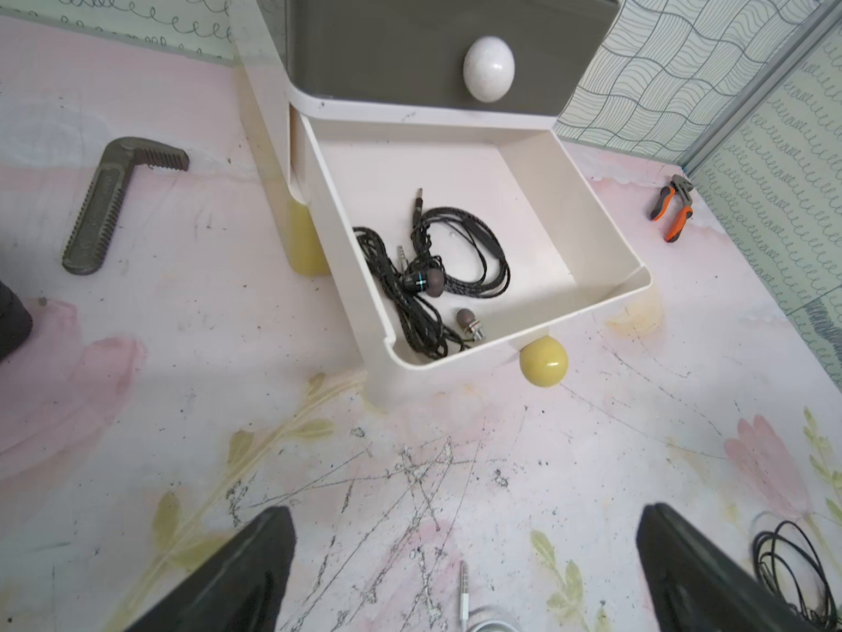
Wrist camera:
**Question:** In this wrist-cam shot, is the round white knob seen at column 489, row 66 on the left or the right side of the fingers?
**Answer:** Easy: right.

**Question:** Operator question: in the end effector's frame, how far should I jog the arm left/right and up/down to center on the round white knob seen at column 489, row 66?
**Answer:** Move the gripper 0.013 m right and 0.112 m up.

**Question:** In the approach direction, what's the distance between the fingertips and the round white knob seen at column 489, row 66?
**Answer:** Close to 0.170 m.

